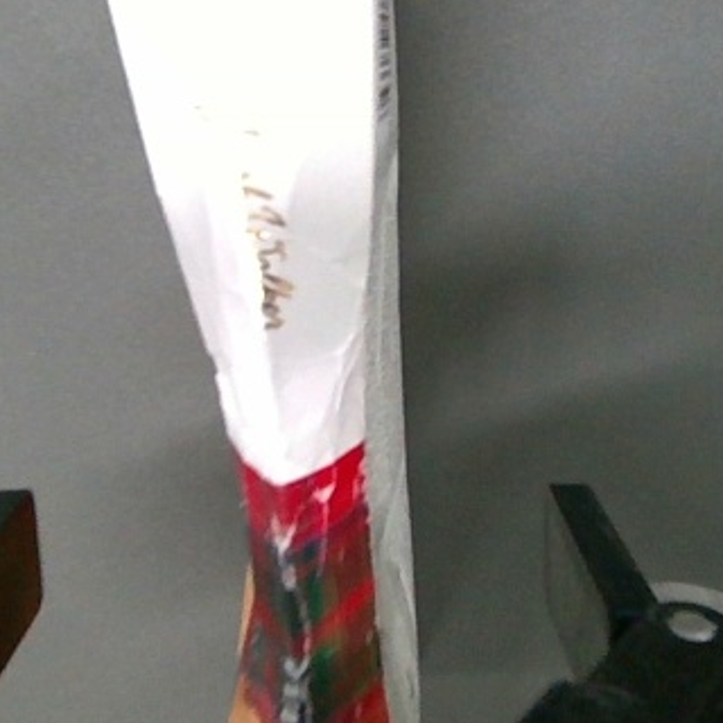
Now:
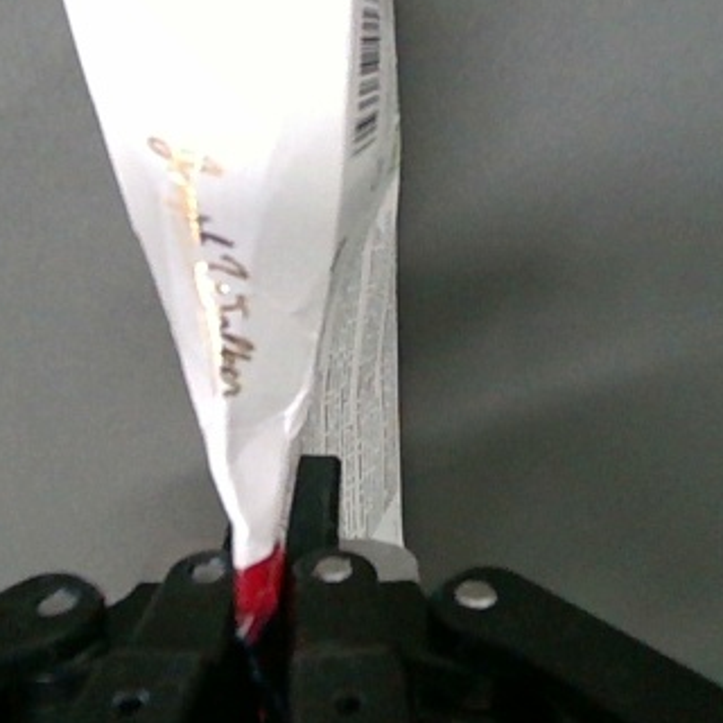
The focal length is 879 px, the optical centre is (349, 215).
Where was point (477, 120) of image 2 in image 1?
[477, 104]
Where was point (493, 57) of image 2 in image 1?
[493, 43]
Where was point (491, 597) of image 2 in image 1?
on the gripper
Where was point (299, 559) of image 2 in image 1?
on the gripper
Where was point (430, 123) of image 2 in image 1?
[431, 106]
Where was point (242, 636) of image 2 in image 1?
on the gripper
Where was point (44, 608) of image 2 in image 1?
on the gripper
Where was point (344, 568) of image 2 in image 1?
on the gripper
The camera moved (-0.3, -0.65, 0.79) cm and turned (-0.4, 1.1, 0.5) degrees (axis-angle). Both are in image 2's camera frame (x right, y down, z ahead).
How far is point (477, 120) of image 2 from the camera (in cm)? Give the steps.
Same point in image 1: (477, 104)
Lens distortion: small
With the camera's turn undone = (477, 104) rotated by (0.4, -1.1, -0.5) degrees = (459, 97)
Parallax in y = 97 - 120 = -23 px
Pixels from centre = 97 - 215 = -118 px
Depth = (focal length · move down - pixels from centre · move ahead) / parallax = (879 · (-0.65) - (-118) · 0.79) / (-23) = (-571.35 - (-93.22)) / (-23) = -478.13 / (-23) = 20.8 cm
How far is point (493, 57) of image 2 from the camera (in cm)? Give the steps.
Same point in image 1: (493, 43)
Lens distortion: small
With the camera's turn undone = (493, 43) rotated by (0.4, -1.1, -0.5) degrees = (474, 36)
Parallax in y = 36 - 57 = -21 px
Pixels from centre = 36 - 215 = -179 px
Depth = (focal length · move down - pixels from centre · move ahead) / parallax = (879 · (-0.65) - (-179) · 0.79) / (-21) = (-571.35 - (-141.41)) / (-21) = -429.94 / (-21) = 20.5 cm
